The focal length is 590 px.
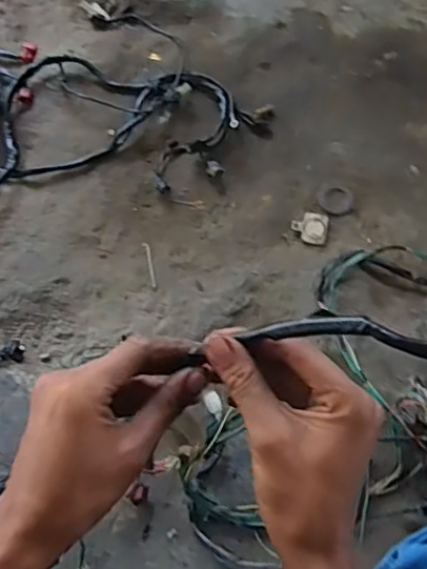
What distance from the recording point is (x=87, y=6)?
1.086 meters

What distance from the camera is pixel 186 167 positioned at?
956 mm

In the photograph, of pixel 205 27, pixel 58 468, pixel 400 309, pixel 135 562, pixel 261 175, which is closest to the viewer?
pixel 58 468

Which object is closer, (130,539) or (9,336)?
(130,539)

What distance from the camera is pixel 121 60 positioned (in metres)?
1.041

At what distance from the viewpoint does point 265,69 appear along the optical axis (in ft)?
3.345

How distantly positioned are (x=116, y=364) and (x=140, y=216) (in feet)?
2.001

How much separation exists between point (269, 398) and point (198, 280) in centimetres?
55.1

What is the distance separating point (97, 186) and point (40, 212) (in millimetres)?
99

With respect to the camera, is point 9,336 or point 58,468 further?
point 9,336

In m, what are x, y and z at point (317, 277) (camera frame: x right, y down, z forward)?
(0.153, -0.011, 0.869)

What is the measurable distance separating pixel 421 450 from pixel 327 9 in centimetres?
76.5

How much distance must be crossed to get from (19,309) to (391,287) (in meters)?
0.548

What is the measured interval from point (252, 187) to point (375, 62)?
32.5 centimetres

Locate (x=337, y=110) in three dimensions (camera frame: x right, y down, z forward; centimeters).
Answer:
(20.6, -28.9, 98.1)

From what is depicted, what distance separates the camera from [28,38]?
3.487ft

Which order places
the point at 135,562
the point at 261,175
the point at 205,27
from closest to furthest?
the point at 135,562, the point at 261,175, the point at 205,27

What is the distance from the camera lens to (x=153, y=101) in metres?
0.976

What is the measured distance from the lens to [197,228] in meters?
0.922

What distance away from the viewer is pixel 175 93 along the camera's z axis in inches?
38.71

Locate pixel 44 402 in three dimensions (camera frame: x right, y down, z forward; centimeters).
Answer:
(-9.8, 6.8, 34.0)

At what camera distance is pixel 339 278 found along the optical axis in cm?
84.1

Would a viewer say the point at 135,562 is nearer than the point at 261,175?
Yes
